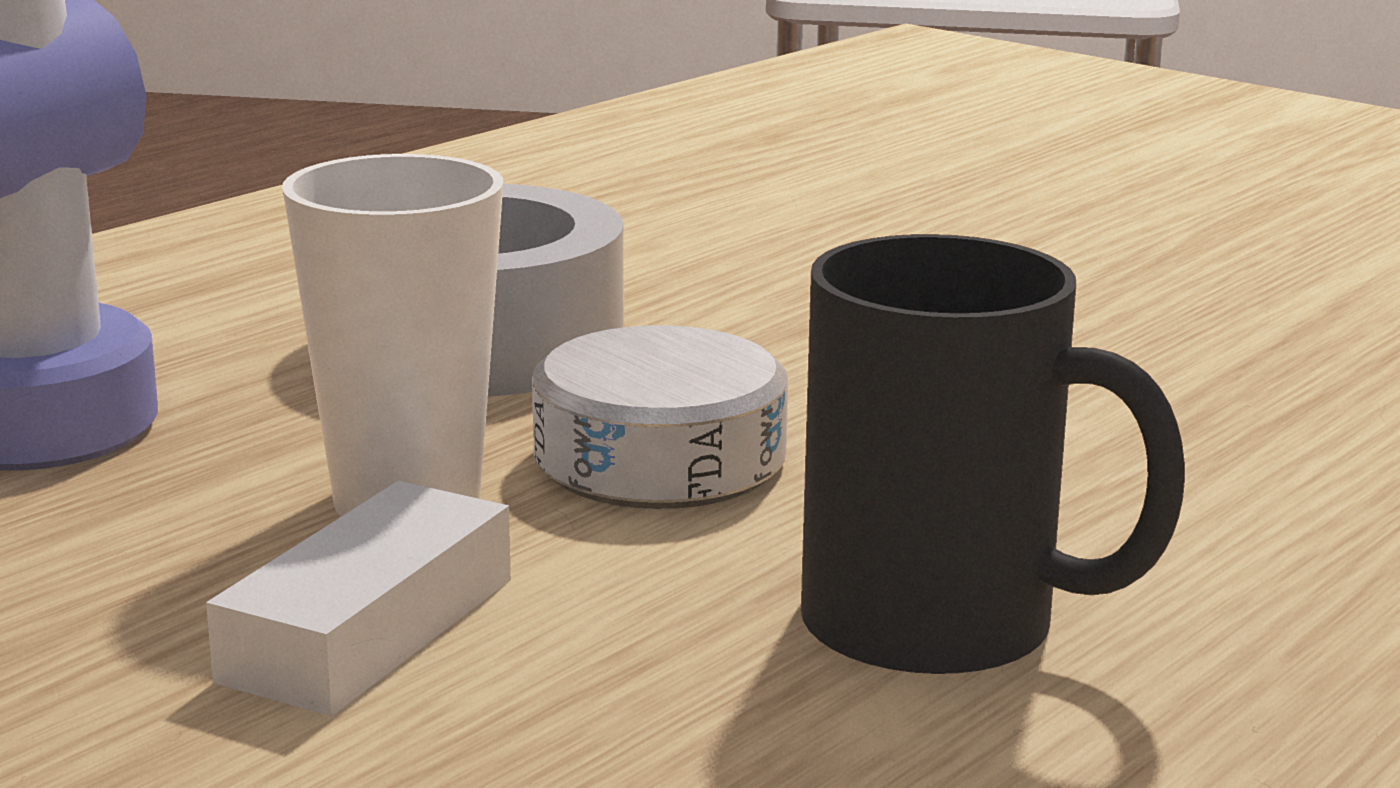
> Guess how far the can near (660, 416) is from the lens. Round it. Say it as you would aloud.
sixty-eight centimetres
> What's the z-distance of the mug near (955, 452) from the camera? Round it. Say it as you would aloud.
fifty-seven centimetres
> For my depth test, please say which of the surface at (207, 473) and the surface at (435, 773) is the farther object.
the surface at (207, 473)
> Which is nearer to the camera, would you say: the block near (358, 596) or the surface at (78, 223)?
the block near (358, 596)
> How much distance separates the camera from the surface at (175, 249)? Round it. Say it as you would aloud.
ninety-four centimetres
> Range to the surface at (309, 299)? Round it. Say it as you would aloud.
sixty-six centimetres
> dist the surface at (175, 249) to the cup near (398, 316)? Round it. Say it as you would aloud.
thirty-three centimetres
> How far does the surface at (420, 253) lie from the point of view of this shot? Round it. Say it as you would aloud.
sixty-four centimetres
